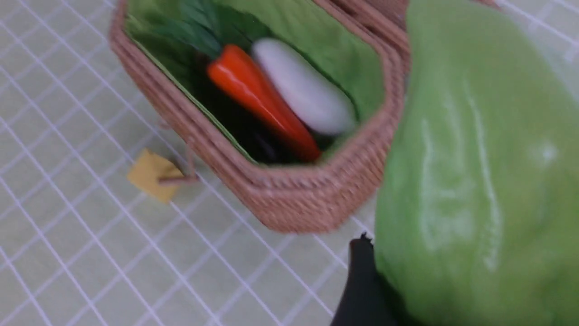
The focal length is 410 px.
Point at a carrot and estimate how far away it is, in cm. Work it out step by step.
Location: (234, 71)
Opposite edges: (218, 57), (320, 152)
Apparent size = sqrt((320 - 218)^2 + (152 - 57)^2) = 139 px
Actual size: about 12.6 cm
Distance from the camera = focal length * actual size / apparent size = 410 * 12.6 / 139 = 37.2 cm
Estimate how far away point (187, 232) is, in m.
0.423
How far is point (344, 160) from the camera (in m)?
0.284
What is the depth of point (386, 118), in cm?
29.1
